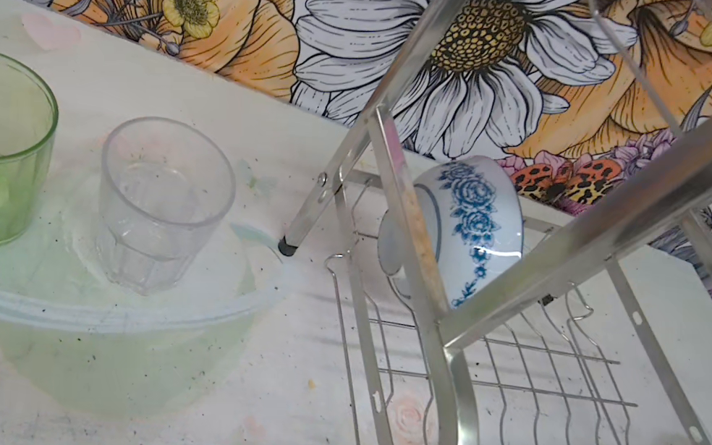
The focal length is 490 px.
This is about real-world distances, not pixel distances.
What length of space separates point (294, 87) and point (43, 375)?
0.411m

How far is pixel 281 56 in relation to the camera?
54.7cm

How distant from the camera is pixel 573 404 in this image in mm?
509

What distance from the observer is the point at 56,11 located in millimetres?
469

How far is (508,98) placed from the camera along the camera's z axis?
24.88 inches

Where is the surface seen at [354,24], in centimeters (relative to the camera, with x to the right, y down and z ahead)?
(-1.0, -18.7, 53.7)

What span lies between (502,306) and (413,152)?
47.6 centimetres

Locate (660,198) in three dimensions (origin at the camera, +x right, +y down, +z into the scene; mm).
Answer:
(87, -5, 172)

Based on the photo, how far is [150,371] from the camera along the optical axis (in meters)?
0.293

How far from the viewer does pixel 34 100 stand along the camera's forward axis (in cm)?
27.0

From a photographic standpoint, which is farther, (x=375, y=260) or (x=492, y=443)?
(x=375, y=260)

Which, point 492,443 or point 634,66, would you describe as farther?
point 634,66

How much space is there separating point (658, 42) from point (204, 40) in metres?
0.473

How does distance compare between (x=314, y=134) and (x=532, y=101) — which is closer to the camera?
(x=314, y=134)

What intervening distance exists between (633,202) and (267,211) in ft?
1.020

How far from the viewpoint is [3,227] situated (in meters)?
0.267

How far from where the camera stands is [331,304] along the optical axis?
415 mm

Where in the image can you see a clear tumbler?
(166, 205)
